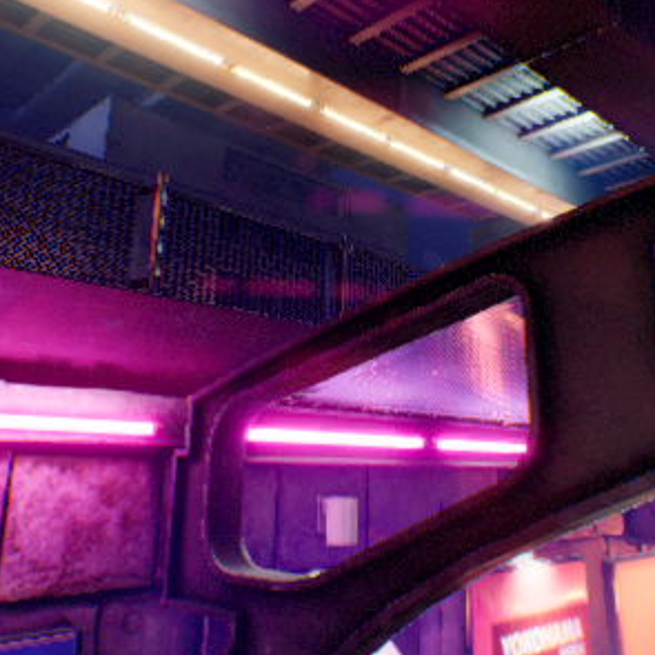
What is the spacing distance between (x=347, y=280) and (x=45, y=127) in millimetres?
48773

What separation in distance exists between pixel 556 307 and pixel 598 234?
0.39m

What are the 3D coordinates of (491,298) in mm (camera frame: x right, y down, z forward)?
(874, -166, 3719)

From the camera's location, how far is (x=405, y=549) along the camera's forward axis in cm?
381

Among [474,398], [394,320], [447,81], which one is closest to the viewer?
[394,320]

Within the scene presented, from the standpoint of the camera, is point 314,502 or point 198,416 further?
point 314,502

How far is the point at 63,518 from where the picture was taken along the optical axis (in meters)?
5.43

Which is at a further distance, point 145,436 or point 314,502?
point 314,502

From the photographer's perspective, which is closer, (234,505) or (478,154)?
(234,505)

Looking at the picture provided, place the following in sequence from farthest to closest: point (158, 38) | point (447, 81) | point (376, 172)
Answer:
1. point (376, 172)
2. point (447, 81)
3. point (158, 38)

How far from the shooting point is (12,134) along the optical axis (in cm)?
2641

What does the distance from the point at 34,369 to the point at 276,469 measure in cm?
241

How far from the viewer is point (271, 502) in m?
6.74

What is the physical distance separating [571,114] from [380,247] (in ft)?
69.3

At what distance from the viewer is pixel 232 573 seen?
4.73 m

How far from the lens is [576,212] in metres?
3.23

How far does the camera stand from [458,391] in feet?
29.4

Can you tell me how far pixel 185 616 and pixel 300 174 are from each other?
32.0 meters

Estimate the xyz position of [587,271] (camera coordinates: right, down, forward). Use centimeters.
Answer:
(121, -27, 323)

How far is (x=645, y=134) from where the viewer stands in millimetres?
17131

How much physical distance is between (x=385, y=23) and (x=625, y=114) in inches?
242

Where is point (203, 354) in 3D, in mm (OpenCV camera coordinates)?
(-1099, 207, 6478)

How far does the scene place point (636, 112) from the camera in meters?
16.0
